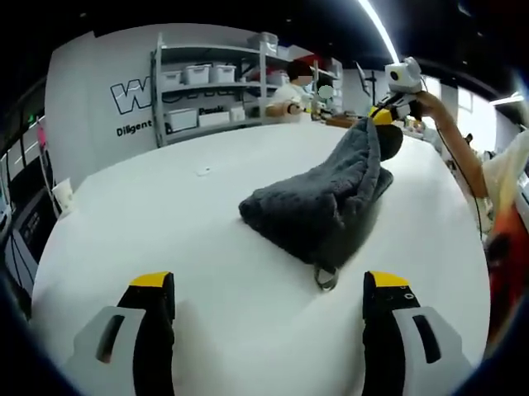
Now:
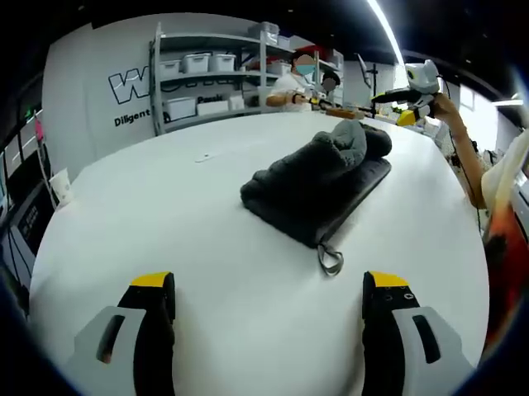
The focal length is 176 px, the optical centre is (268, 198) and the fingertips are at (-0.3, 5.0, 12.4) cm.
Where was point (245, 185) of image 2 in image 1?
[244, 200]
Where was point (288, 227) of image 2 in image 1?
[286, 242]
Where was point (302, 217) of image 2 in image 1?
[300, 232]
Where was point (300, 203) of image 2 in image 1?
[299, 218]
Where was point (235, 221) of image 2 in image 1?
[235, 236]
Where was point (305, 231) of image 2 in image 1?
[303, 246]
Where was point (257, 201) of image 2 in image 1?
[256, 217]
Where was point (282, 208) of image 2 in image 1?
[280, 223]
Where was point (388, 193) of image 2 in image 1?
[390, 202]
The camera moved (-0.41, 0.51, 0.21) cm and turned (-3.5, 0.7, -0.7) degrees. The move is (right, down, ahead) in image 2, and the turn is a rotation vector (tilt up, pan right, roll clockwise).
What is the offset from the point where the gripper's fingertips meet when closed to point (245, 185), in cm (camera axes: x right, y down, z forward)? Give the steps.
Same point in image 1: (244, 200)
Lens distortion: small
Without the rotation = (244, 200) rotated by (3.5, -0.7, 0.7) degrees = (242, 189)
Parallax in y = 189 − 185 = 4 px, too small to triangulate
Estimated depth ≈ 21.1 cm
Right of the camera = (x − centre x) × depth / focal length = (245 − 268) × 21.1 / 176 = -2.8 cm
Down from the camera = (y − centre y) × depth / focal length = (185 − 198) × 21.1 / 176 = -1.6 cm
Offset = (right, down, depth) − fingertips = (-2.8, -1.6, 21.1) − (-0.3, 5.0, 12.4) = (-2.5, -6.6, 8.7) cm
Between the fingers? no
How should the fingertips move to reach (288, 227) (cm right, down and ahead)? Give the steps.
Same point in image 1: (286, 242)
Lens distortion: small
Without the rotation = (286, 242) rotated by (3.5, -0.7, 0.7) degrees = (283, 231)
Parallax in x = 283 − 288 = -5 px, too small to triangulate
Estimated depth ≈ 17.3 cm
Right of the camera = (x − centre x) × depth / focal length = (288 − 268) × 17.3 / 176 = 2.0 cm
Down from the camera = (y − centre y) × depth / focal length = (227 − 198) × 17.3 / 176 = 2.9 cm
Offset = (right, down, depth) − fingertips = (2.0, 2.9, 17.3) − (-0.3, 5.0, 12.4) = (2.3, -2.1, 4.9) cm
Between the fingers? no
